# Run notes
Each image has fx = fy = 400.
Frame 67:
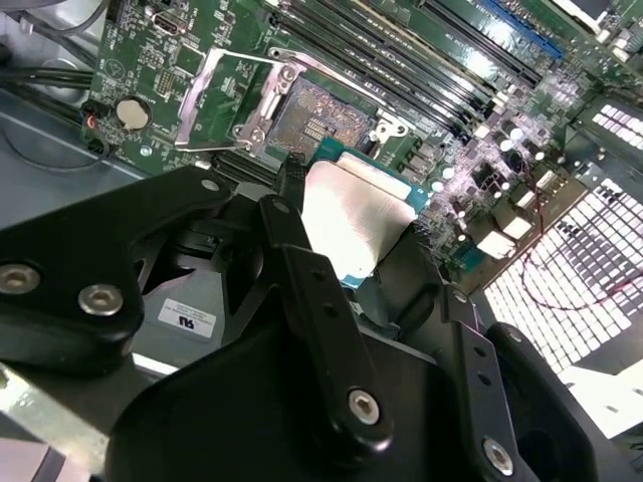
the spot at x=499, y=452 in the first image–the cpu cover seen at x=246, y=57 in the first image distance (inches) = 9.3
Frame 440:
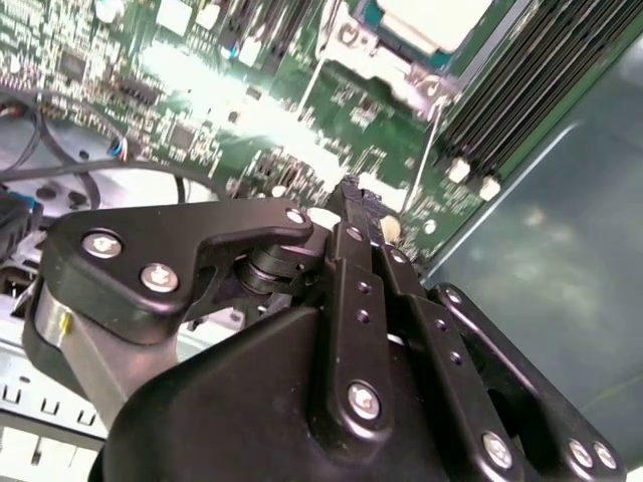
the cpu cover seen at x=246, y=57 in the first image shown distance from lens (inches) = 9.3
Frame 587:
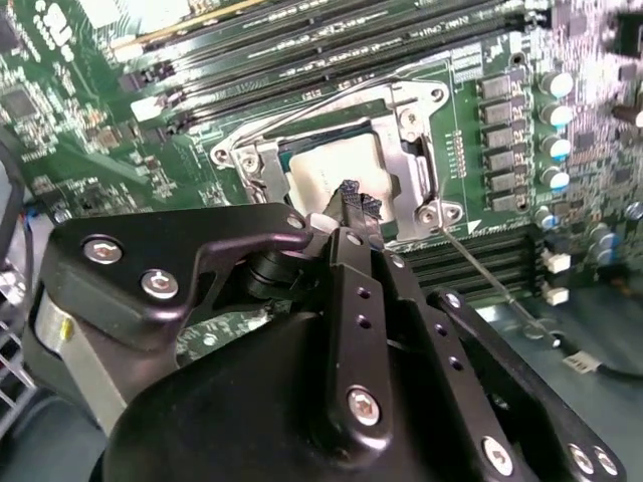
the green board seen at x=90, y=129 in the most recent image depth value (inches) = 6.7
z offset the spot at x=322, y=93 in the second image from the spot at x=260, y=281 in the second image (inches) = 3.4
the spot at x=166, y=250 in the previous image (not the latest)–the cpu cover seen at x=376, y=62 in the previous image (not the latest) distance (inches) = 5.7
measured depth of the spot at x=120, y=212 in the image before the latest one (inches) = 3.1
